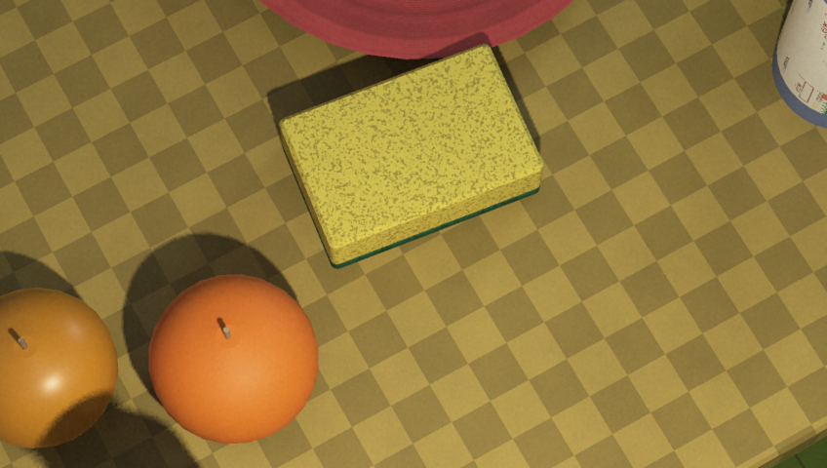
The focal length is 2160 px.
[request] From the spot at pixel x=731, y=280, how far is the sponge at x=411, y=155?
[reply] 16.1 cm
[request] From the spot at pixel x=439, y=373, how far is the spot at pixel x=324, y=92?
[reply] 15.0 cm
[request] From the spot at pixel x=260, y=52, how far is the spot at pixel x=417, y=205?
[reply] 12.2 cm
[request] From the spot at pixel x=332, y=241, how far is the spot at pixel x=78, y=288?
[reply] 12.4 cm
[request] Need depth of the sponge at x=411, y=155 from the camera.
[reply] 99.2 cm
